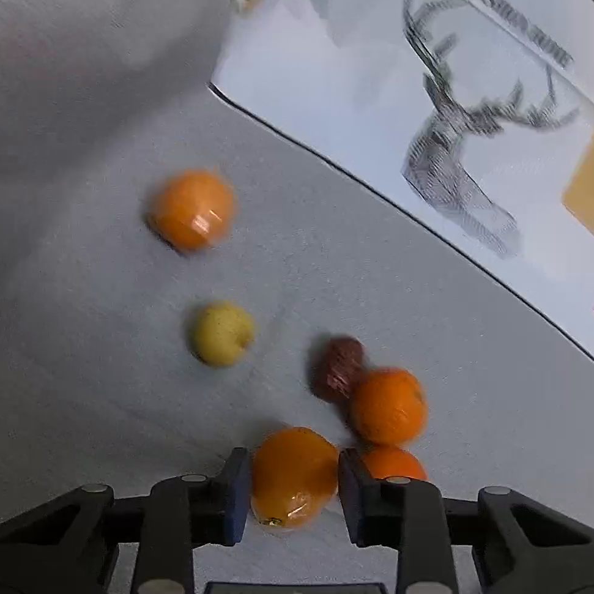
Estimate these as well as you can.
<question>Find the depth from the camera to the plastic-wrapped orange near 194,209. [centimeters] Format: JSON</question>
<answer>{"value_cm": 19.4}</answer>
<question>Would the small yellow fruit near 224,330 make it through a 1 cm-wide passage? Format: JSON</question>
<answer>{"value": false}</answer>
